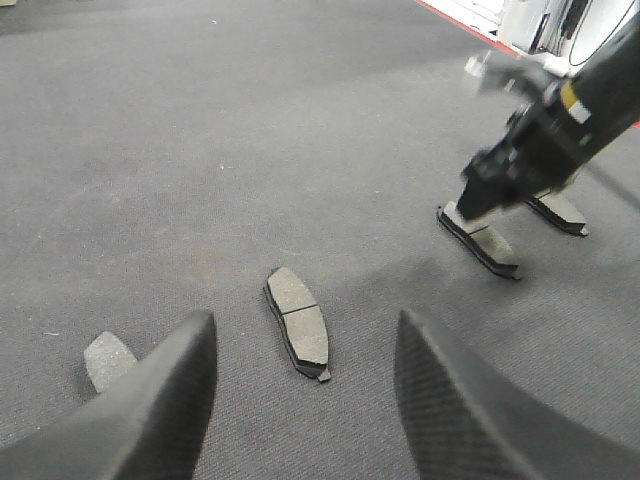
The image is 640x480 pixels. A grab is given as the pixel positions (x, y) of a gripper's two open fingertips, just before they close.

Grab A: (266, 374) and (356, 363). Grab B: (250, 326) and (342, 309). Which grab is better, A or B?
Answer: B

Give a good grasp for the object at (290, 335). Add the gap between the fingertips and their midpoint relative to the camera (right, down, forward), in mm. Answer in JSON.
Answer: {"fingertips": [[266, 327], [329, 312]], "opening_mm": 57, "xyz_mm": [-7, 86, 419]}

